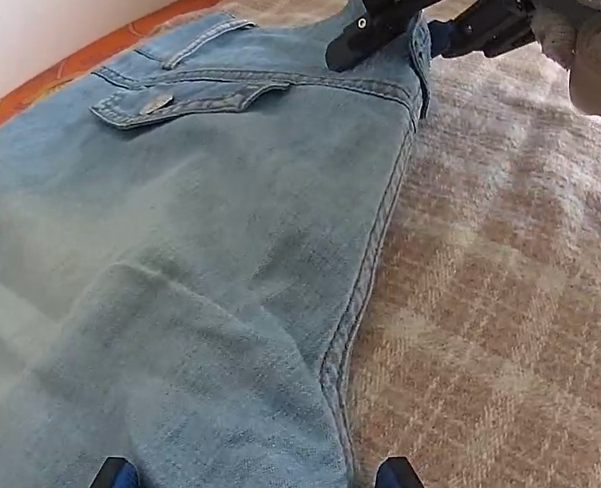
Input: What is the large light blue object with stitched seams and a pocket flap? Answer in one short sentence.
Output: It is a piece of clothing.
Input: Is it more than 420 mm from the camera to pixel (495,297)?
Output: no
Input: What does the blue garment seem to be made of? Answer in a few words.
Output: Denim fabric
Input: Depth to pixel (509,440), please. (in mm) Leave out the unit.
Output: 132
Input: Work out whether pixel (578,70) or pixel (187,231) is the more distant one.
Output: pixel (187,231)
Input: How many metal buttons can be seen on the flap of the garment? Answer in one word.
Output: One
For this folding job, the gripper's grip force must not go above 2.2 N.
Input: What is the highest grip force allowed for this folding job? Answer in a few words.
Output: 2.2 N
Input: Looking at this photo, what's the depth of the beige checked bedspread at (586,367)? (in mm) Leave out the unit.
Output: 147
